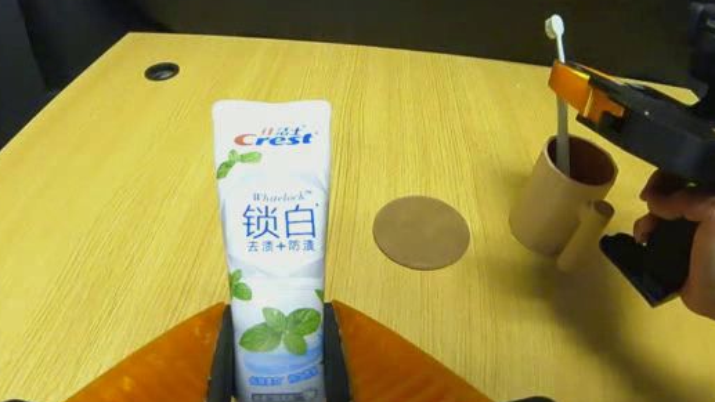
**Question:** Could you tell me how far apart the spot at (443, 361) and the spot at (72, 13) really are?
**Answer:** My estimate is 0.794 meters.

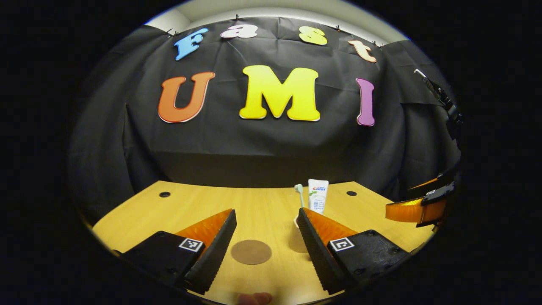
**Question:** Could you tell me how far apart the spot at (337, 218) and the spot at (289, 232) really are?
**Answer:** My estimate is 0.165 meters.

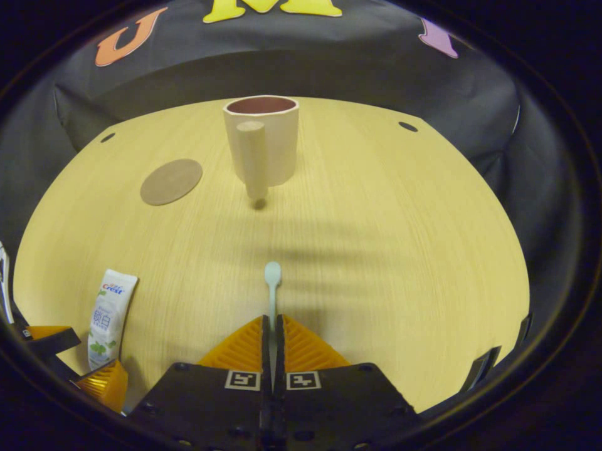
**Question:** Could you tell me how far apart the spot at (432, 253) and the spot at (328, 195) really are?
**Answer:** My estimate is 0.141 meters.

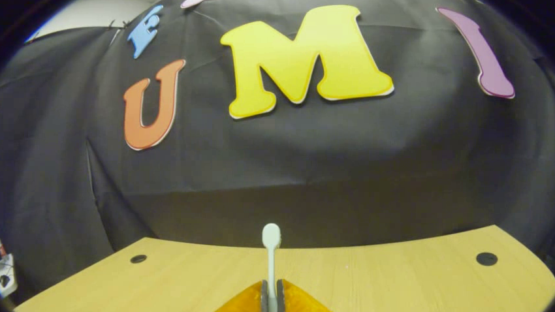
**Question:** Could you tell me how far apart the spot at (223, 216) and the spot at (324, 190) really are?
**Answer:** My estimate is 0.259 meters.

